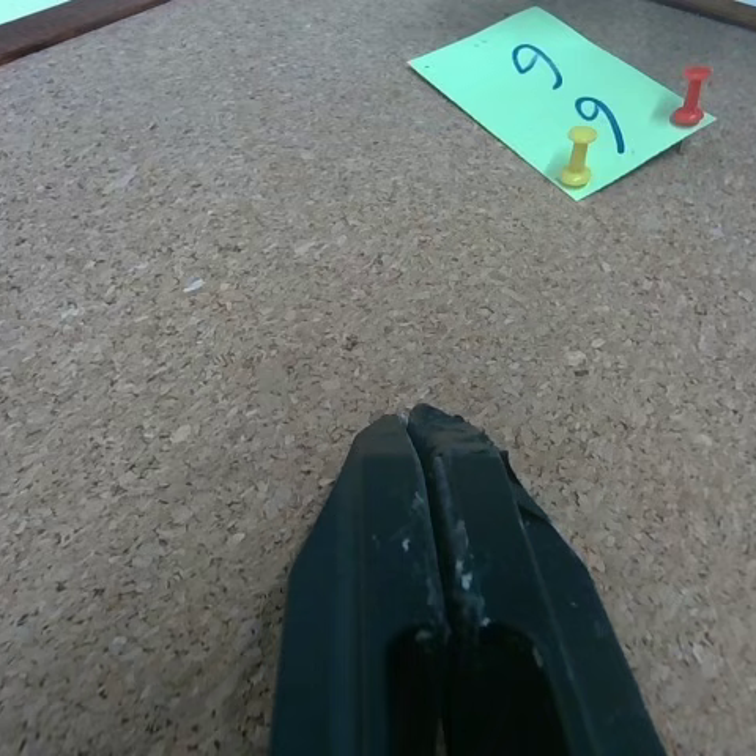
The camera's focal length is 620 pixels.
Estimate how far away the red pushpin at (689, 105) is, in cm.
16.7
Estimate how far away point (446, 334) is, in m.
0.12
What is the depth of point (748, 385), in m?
0.12
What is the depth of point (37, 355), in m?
0.11
